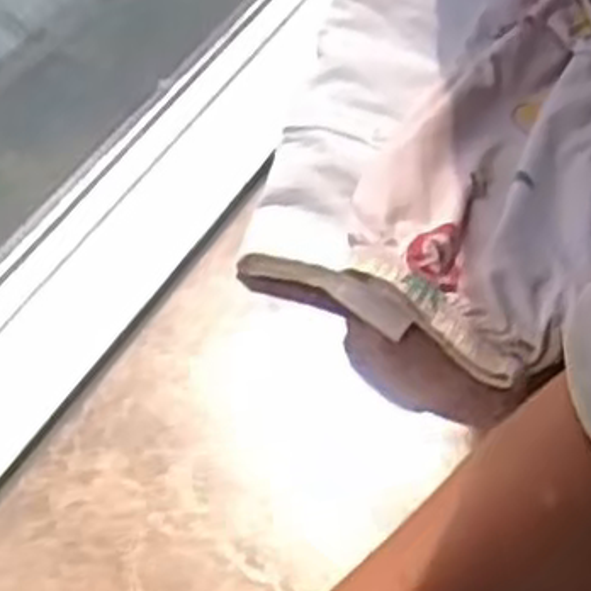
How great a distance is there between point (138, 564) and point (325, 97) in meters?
0.32

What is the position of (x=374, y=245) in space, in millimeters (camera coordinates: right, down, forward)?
(44, -28, 678)

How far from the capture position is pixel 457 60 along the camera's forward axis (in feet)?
2.66

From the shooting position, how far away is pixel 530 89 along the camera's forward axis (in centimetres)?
80.2

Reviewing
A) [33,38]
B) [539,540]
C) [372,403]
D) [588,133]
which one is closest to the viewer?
[539,540]

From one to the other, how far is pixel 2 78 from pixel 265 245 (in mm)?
238

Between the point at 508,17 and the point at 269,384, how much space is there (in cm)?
31.6

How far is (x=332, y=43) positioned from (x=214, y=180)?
0.415ft

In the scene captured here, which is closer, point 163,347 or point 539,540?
point 539,540

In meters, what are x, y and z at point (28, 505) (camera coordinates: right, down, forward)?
(-0.138, 0.108, 0.645)

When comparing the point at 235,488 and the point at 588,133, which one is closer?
the point at 235,488

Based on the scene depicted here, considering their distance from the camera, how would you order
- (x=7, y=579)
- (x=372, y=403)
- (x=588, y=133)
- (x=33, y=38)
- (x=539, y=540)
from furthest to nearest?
(x=33, y=38)
(x=588, y=133)
(x=372, y=403)
(x=7, y=579)
(x=539, y=540)

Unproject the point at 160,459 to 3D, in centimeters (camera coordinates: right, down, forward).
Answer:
(-7.1, 8.6, 65.7)

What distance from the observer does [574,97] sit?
775 mm

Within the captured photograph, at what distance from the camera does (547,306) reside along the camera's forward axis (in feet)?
2.20

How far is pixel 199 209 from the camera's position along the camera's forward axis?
77.3 centimetres

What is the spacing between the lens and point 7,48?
33.02 inches

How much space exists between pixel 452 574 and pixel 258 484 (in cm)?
20.1

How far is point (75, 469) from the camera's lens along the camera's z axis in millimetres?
659

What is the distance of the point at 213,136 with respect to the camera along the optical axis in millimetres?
803

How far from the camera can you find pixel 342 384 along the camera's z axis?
2.276ft

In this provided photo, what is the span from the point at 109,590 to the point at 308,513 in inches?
4.17

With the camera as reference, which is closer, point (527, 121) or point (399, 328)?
point (399, 328)
